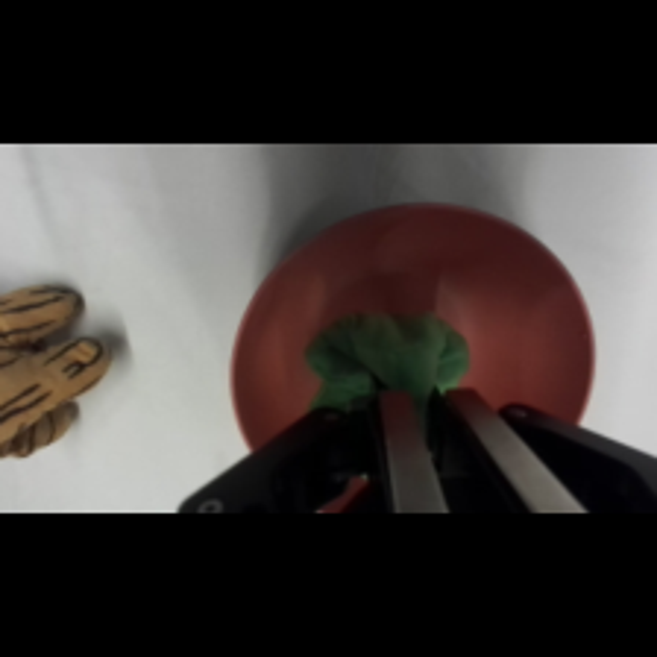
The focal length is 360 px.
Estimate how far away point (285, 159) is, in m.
0.195
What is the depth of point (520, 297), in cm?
18.8
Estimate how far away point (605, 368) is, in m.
0.232
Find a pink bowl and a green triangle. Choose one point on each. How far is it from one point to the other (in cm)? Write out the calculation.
Pink bowl: pixel (500, 280), depth ≈ 19.1 cm
Green triangle: pixel (385, 353), depth ≈ 13.9 cm
Difference across the image ≈ 7.9 cm
Depth difference = 19.1 − 13.9 = 5.2 cm
Straight-line distance = √(difference across the image² + depth difference²) = √(7.9² + 5.2²) = 9.5 cm
